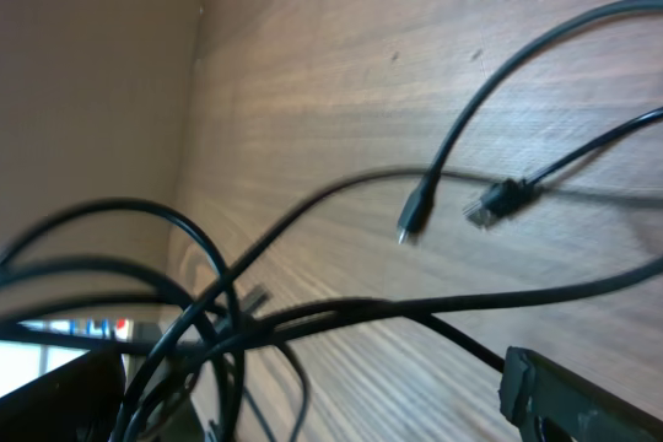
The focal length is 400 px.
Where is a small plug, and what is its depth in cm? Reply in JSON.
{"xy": [510, 195], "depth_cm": 18.5}
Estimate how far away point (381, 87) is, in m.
0.274
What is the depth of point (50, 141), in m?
0.643
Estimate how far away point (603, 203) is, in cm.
15.4
